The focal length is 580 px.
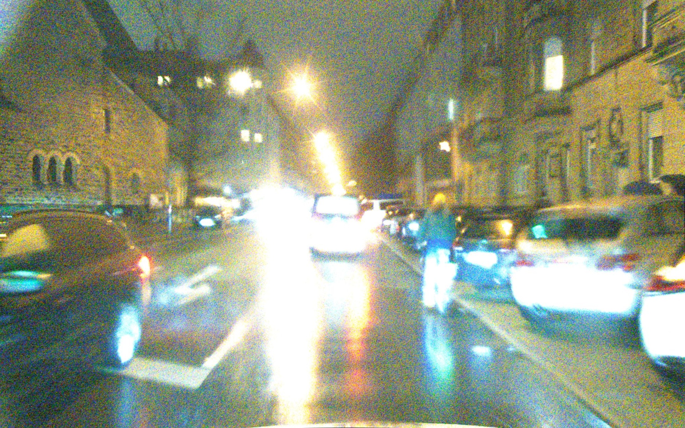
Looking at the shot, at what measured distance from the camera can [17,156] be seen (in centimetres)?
3044

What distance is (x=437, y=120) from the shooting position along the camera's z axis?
5458 cm

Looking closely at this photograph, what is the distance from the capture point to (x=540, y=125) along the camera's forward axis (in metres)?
23.0

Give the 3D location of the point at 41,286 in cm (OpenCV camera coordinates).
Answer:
(-192, 45, 360)

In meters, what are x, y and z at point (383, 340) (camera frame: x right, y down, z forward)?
(0.43, 1.50, 7.00)

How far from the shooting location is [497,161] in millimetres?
31989

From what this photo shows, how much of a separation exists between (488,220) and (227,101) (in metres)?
71.0

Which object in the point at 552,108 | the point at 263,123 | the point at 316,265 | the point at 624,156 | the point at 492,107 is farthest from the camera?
the point at 263,123

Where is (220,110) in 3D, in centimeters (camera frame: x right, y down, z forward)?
(-1701, -1269, 7669)

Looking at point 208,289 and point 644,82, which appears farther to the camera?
point 644,82

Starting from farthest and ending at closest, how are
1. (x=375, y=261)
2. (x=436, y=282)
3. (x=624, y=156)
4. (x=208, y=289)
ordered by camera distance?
(x=624, y=156) > (x=375, y=261) > (x=208, y=289) > (x=436, y=282)

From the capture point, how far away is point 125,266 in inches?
214

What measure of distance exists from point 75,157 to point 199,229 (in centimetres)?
818

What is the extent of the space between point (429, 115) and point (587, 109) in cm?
3904

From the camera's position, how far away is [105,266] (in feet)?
16.2

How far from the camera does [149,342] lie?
6.14m

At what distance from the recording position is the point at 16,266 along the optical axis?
391cm

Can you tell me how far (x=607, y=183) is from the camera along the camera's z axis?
1910 cm

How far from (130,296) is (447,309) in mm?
4836

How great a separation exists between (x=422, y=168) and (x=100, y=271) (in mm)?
62554

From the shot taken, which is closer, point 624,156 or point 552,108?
point 624,156

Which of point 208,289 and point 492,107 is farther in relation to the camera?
point 492,107

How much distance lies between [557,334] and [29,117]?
104 feet
